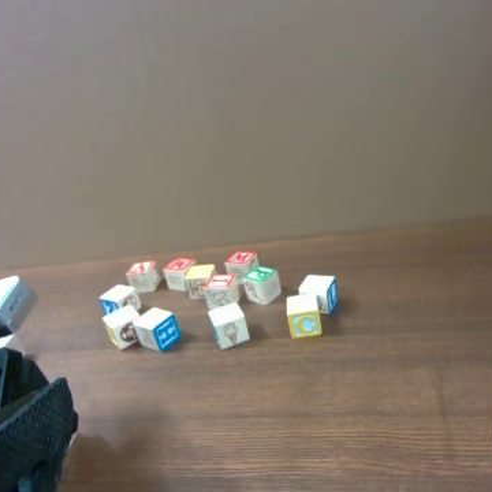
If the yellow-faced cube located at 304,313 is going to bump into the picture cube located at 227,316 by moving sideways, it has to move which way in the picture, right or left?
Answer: left
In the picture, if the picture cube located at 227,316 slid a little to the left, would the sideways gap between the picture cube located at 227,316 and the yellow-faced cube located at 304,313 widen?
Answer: yes
